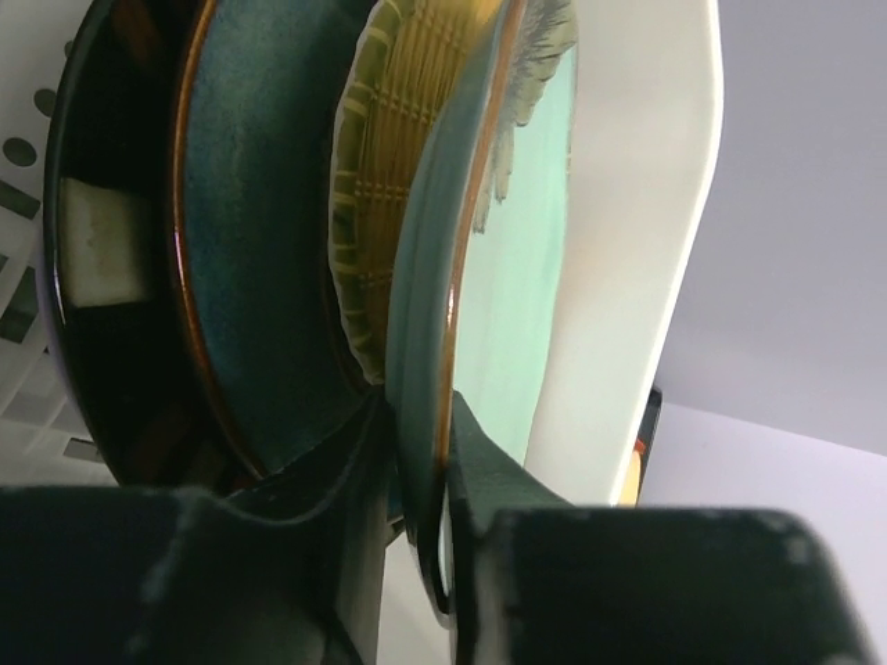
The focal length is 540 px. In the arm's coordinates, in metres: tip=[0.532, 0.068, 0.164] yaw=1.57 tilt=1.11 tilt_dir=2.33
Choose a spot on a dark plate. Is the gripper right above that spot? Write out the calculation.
Dark plate: at (118, 347)
Where the gripper would land: (337, 380)
Error right in the image ≈ -0.060 m
Error up in the image ≈ 0.021 m
Image right, in the arm's axes = (cos(yaw), sin(yaw)) = (cos(1.57), sin(1.57)) = (0.001, 1.000)
Image up, in the arm's axes = (-sin(yaw), cos(yaw)) = (-1.000, 0.001)
Move = error right * image right + error up * image up = -0.060 * (0.001, 1.000) + 0.021 * (-1.000, 0.001) = (-0.021, -0.060) m
Target = tip + move = (0.532, 0.068) + (-0.021, -0.060) = (0.511, 0.008) m
Length of the move = sqrt((-0.021)^2 + (-0.060)^2) = 0.064 m
Lined up (within 0.02 m)? 0.064 >= 0.02, so no
